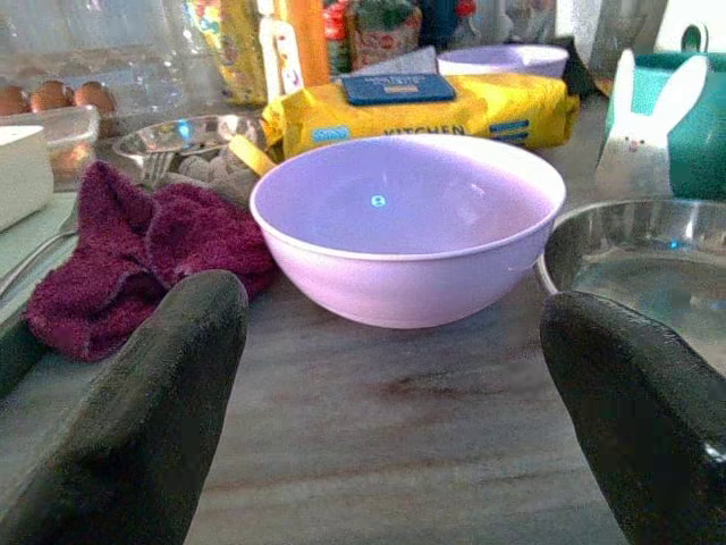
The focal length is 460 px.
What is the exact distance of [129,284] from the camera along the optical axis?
229mm

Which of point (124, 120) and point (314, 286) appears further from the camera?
point (124, 120)

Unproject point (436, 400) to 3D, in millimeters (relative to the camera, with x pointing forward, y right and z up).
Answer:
(182, 28, -51)

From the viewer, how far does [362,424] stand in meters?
0.175

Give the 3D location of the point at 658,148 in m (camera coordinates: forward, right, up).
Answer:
(0.254, 0.165, 0.070)

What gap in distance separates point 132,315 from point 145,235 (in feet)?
0.161

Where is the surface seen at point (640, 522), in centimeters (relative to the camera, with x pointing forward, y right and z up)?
(7.0, 4.2, -3.8)

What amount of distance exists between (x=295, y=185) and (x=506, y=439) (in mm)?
157

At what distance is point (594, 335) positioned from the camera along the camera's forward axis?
80mm

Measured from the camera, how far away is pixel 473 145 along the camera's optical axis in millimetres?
255

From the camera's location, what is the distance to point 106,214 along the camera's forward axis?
9.90 inches

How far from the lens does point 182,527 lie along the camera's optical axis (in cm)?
7.2

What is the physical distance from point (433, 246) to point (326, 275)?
87 millimetres

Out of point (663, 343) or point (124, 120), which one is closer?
point (663, 343)

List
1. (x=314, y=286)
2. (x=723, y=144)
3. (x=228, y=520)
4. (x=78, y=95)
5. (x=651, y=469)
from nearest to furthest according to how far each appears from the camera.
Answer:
(x=651, y=469) < (x=228, y=520) < (x=314, y=286) < (x=723, y=144) < (x=78, y=95)

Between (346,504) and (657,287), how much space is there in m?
0.183

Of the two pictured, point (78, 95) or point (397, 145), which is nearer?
point (397, 145)

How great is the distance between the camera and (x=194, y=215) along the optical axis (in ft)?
0.885

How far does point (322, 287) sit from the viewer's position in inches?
7.10

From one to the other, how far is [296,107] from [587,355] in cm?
32.0

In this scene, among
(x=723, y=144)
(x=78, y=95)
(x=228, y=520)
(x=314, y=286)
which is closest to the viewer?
(x=228, y=520)

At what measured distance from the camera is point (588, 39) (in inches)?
22.69

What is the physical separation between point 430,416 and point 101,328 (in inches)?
6.26
